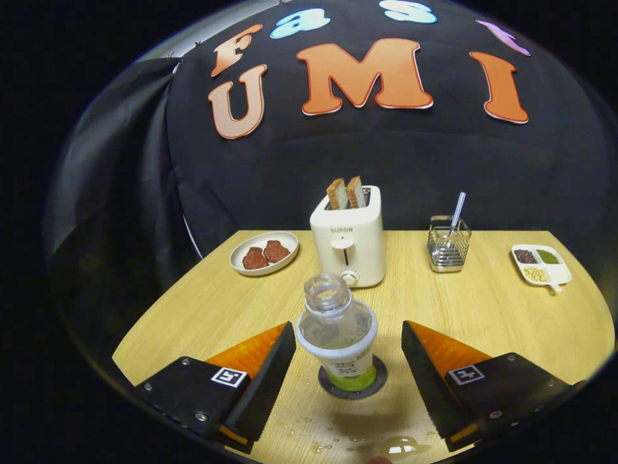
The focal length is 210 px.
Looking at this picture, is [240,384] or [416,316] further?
[416,316]

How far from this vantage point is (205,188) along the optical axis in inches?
32.47

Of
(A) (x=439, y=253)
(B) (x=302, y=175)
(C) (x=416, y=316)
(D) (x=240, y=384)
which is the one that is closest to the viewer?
(D) (x=240, y=384)

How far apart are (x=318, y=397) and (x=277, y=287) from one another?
278mm

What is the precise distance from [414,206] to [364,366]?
1.597ft

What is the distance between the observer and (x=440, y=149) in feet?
1.32

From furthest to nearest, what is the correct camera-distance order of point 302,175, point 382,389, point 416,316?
point 302,175 → point 416,316 → point 382,389

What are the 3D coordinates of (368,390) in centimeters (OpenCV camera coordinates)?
(5.9, 21.9, 17.7)

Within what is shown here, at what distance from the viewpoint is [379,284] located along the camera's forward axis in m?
0.39

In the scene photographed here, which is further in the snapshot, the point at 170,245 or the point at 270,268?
the point at 170,245

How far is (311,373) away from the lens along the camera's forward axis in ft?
0.77

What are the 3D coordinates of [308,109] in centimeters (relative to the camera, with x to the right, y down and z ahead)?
(-2.0, -38.7, 49.1)

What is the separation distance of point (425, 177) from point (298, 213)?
40.6 cm

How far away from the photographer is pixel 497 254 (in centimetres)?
33.3

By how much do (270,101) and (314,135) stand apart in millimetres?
209

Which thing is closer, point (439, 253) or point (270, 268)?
point (439, 253)

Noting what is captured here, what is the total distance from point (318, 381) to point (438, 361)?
22.4 centimetres

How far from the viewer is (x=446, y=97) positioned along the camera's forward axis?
0.32m

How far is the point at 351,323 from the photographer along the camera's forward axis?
125mm

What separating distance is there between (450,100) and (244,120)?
23.94 inches

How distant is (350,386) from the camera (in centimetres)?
16.9

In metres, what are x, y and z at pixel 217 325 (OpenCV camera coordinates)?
(-0.196, 0.209, 0.364)

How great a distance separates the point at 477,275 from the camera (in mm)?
308
